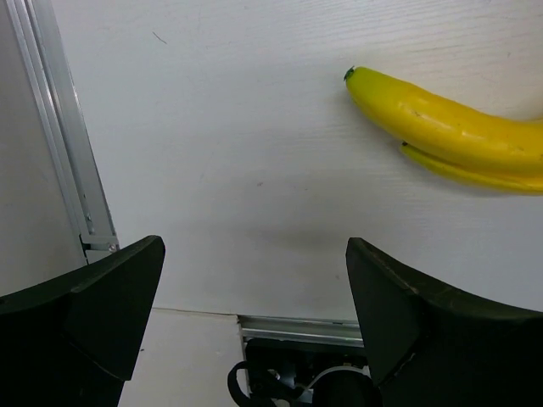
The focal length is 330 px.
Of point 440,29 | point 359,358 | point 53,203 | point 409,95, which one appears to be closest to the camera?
point 409,95

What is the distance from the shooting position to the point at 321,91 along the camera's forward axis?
0.239 m

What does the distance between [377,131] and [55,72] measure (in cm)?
28.6

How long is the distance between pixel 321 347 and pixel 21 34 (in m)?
0.397

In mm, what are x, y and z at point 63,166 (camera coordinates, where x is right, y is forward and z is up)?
(-206, 337, 41)

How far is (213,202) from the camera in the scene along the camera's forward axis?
0.292 metres

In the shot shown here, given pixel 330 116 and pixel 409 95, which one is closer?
pixel 409 95

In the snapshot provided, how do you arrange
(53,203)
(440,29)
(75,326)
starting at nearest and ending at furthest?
(75,326)
(440,29)
(53,203)

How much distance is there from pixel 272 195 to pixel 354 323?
0.464ft

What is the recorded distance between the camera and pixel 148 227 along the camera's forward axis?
31.8cm

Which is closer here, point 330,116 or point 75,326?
point 75,326

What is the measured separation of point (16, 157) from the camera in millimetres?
326

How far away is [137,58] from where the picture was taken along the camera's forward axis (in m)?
0.262

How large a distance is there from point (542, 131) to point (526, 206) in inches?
3.57

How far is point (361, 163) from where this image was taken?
251 millimetres

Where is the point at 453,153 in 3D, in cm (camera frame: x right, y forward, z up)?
(10.2, 17.9, 2.9)

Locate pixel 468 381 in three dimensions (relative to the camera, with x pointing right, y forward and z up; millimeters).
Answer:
(39, 62, -33)

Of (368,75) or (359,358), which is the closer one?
(368,75)

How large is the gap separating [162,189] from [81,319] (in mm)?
222

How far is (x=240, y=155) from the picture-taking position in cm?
27.1

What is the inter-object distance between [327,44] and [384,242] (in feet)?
0.514

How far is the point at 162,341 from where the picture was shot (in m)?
0.360

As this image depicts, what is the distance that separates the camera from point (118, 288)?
108 mm
